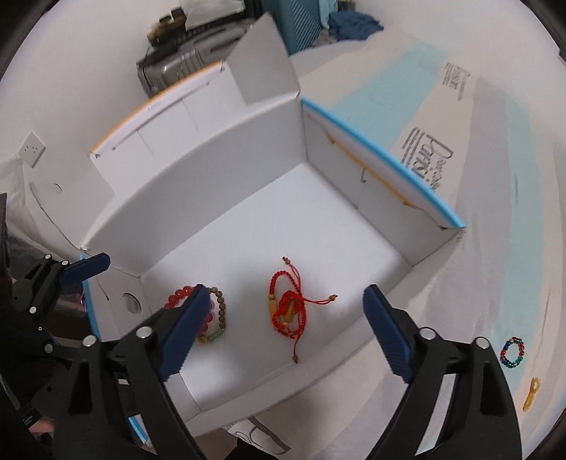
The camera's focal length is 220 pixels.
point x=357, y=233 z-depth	27 cm
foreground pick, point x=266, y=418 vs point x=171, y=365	point x=171, y=365
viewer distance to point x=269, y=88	28 cm
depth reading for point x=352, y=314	23 cm
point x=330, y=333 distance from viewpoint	23 cm
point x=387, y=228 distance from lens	25 cm
